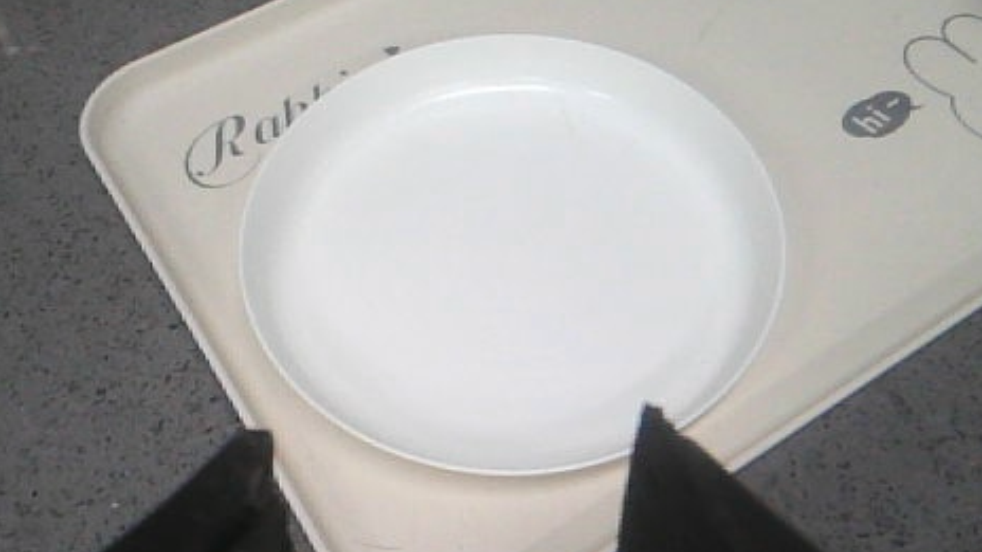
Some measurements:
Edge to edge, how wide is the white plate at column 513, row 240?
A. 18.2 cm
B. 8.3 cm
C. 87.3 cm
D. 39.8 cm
A
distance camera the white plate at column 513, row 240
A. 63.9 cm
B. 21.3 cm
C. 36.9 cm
C
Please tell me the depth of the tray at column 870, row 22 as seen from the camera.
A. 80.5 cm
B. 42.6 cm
B
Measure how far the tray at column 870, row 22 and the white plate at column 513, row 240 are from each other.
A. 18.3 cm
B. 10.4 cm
A
